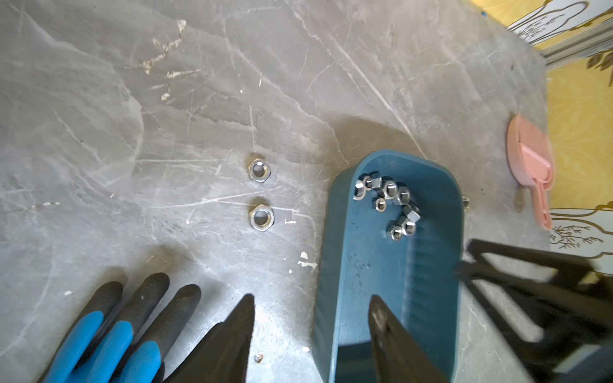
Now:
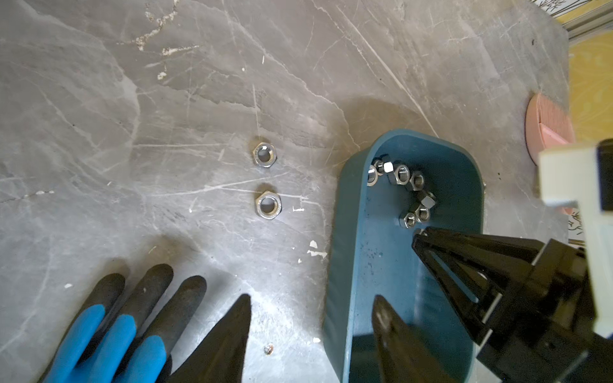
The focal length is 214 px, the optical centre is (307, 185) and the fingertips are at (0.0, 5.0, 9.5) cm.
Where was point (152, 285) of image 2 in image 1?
[150, 293]
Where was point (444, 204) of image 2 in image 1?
[429, 218]
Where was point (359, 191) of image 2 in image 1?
[347, 205]
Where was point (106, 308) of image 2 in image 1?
[104, 315]
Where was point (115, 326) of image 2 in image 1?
[112, 332]
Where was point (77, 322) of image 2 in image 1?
[76, 328]
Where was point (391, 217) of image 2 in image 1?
[378, 230]
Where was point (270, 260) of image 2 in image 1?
[262, 270]
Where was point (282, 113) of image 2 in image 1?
[276, 132]
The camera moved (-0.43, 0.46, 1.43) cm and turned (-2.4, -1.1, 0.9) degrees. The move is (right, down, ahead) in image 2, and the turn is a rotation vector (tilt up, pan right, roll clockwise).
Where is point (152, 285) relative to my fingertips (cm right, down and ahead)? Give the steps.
Match in image 1: (150, 293)
Lens distortion: small
With the camera's turn undone = (150, 293) rotated by (2.4, 1.1, -0.9) degrees = (161, 283)
Parallax in x = 161 − 152 = 9 px, too small to triangulate
Depth by eye ≈ 14.8 cm
Right of the camera ≈ -10.8 cm
Down from the camera ≈ 6.5 cm
Offset = (right, down, depth) − fingertips = (-10.8, 6.5, 14.8) − (0.0, 5.0, 9.5) = (-10.8, 1.5, 5.3) cm
Between the fingers? no
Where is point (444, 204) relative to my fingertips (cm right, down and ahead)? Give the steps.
Match in image 1: (429, 218)
Lens distortion: small
With the camera's turn undone = (429, 218) rotated by (2.4, 1.1, -0.9) degrees = (434, 207)
Parallax in x = 434 − 444 = -10 px
Pixels from centre = 434 − 307 = 127 px
Depth = (focal length × move right − pixels from centre × move ahead) ÷ parallax = (214 × (-0.43) − 127 × 1.43) ÷ (-10) = (-92.02 − 181.61) ÷ (-10) = -273.63 ÷ (-10) = 27.4 cm
Right of the camera ≈ 17.6 cm
Down from the camera ≈ 2.2 cm
Offset = (right, down, depth) − fingertips = (17.6, 2.2, 27.4) − (0.0, 5.0, 9.5) = (17.6, -2.8, 17.9) cm
Between the fingers? no
